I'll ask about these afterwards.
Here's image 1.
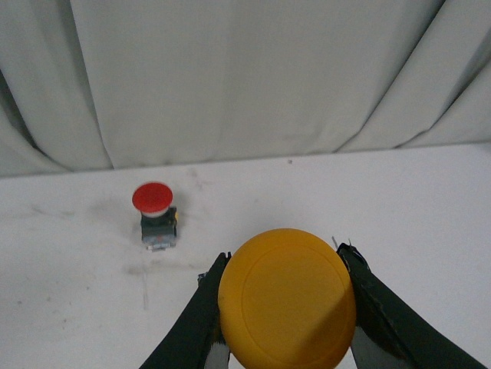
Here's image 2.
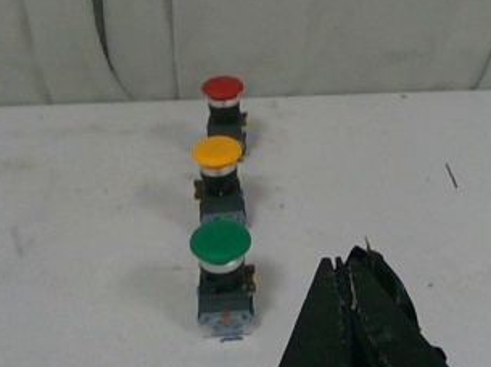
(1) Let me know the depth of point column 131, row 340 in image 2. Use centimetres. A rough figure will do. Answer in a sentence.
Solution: In camera coordinates, point column 131, row 340 in image 2 has a depth of 44 cm.
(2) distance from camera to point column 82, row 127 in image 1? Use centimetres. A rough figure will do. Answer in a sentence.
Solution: Relative to the camera, point column 82, row 127 in image 1 sits at a depth of 33 cm.
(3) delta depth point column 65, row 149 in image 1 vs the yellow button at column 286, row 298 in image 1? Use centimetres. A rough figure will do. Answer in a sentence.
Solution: The extra depth of point column 65, row 149 in image 1 over the yellow button at column 286, row 298 in image 1 is 28 cm.
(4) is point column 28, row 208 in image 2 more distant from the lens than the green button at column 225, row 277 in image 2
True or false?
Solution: true
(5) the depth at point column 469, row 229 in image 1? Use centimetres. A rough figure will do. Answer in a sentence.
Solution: The camera depth at point column 469, row 229 in image 1 is 41 cm.
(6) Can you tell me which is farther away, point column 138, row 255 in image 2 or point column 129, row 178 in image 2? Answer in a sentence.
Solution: Measured from the camera, the farther of point column 138, row 255 in image 2 and point column 129, row 178 in image 2 is point column 129, row 178 in image 2.
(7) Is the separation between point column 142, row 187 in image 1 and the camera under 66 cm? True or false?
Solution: true
